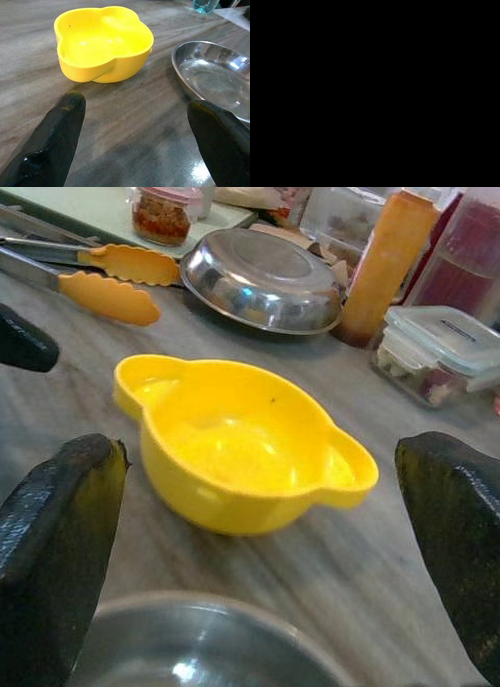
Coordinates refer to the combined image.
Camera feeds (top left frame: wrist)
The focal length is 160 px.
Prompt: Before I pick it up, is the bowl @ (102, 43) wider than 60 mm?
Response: Yes

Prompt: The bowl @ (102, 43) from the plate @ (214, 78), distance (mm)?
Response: About 171 mm.

